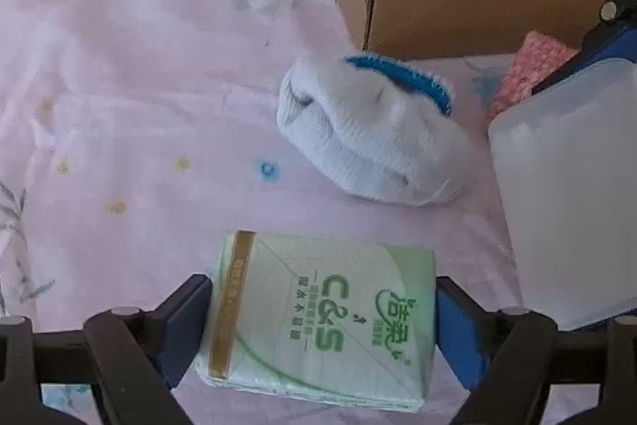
### Before I pick it up, is the green tissue pack wider than 0.037 metres? Return a boolean.
true

### what depth is the green tissue pack at
(Unit: metres) A rough figure will do. Number only.
0.14

